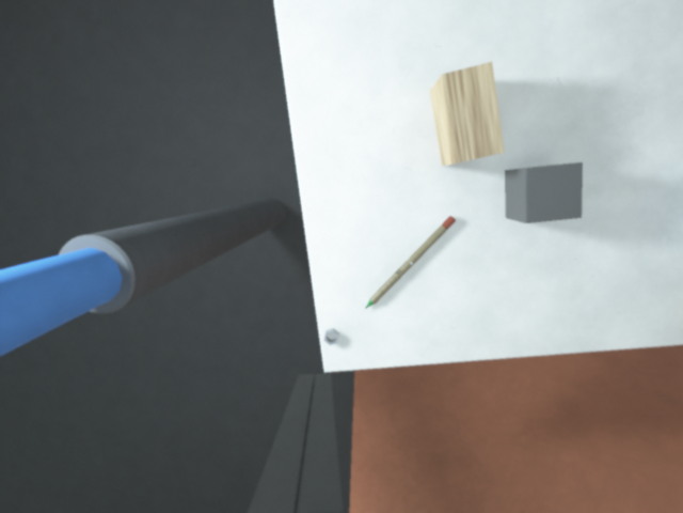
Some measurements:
The estimated depth of the block @ (466,114) from the camera is 30.4 centimetres.
The pen @ (411,261) and the spot at pixel (653,307) are 26.6 centimetres apart.
Seen from the camera, the cube @ (544,192) lies at a depth of 32.2 centimetres.
